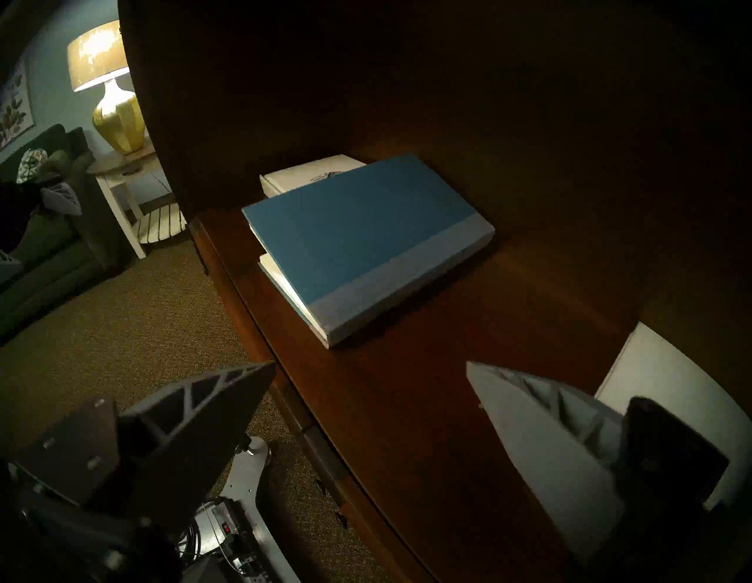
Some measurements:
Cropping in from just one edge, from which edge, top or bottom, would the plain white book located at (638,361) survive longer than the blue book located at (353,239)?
top
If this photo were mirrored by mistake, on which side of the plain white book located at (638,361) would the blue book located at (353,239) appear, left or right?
right
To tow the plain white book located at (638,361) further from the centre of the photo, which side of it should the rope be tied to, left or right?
right
